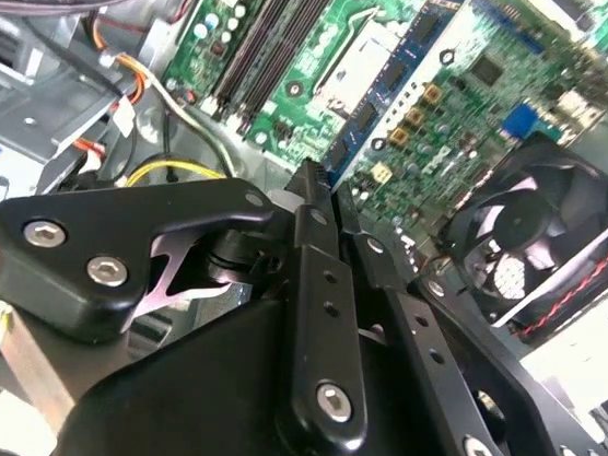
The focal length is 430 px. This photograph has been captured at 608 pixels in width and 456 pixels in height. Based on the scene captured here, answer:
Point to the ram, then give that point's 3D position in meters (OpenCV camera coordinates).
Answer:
[398, 68], at (0.034, -0.057, 0.153)

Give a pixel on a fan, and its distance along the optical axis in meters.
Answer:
(518,256), 0.246 meters

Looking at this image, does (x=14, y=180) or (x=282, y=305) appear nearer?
(x=282, y=305)

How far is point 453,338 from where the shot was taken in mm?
109

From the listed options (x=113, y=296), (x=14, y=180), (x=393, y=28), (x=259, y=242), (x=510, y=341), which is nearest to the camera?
(x=113, y=296)

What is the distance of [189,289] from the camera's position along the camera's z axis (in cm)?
10.3

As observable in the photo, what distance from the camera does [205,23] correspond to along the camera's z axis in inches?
10.57

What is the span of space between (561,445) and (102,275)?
0.088m

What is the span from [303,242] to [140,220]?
1.52 inches

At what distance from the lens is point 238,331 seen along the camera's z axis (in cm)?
7.7

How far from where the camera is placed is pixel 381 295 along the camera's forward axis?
0.330 ft

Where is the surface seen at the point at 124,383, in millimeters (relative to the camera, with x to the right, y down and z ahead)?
(-25, 22, 59)

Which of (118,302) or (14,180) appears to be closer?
(118,302)

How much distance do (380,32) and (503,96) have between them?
0.104 meters

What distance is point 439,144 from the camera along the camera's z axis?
0.330m

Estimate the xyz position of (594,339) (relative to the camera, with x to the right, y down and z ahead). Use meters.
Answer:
(0.143, 0.055, 0.219)

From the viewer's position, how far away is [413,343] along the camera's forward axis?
0.084 metres

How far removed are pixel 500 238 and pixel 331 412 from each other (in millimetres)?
230

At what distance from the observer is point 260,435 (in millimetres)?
62
